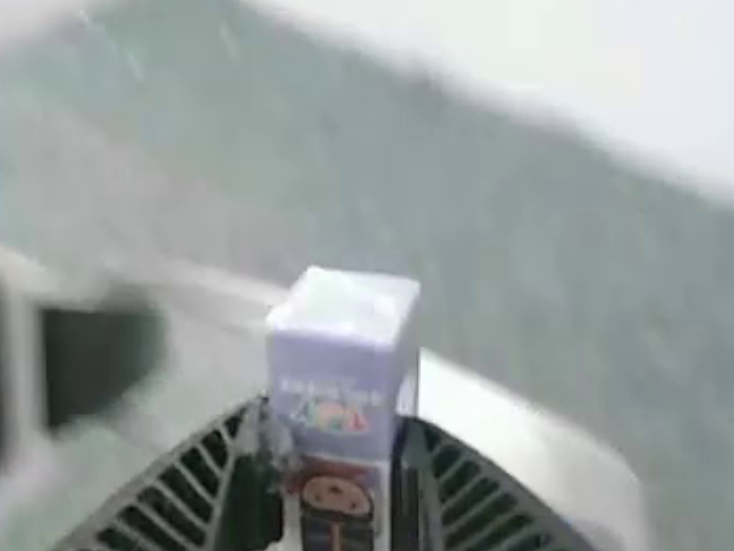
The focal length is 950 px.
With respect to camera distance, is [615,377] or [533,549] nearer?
[533,549]

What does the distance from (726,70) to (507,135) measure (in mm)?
152

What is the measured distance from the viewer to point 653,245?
1.851 ft

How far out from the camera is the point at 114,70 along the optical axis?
0.744 m

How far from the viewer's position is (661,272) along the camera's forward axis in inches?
21.52

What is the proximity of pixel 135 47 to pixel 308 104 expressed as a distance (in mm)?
172

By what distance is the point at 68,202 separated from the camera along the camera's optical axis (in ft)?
2.093

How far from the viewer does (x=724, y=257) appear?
554 millimetres

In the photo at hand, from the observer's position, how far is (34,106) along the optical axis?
0.717m

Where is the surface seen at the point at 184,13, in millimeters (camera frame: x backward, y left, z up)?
(-800, 154, 221)

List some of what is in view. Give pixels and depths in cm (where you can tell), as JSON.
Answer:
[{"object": "pouch", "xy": [533, 446]}, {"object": "eraser", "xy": [337, 501], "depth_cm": 13.1}]

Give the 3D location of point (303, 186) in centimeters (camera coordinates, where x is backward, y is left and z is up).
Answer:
(-62.3, 4.2, 5.9)

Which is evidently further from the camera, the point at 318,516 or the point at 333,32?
the point at 333,32

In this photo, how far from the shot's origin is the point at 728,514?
17.21 inches

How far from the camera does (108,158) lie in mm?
668

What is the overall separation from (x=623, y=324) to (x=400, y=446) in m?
0.413

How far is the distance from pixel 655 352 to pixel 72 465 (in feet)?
0.985

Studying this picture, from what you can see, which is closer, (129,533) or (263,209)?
(129,533)
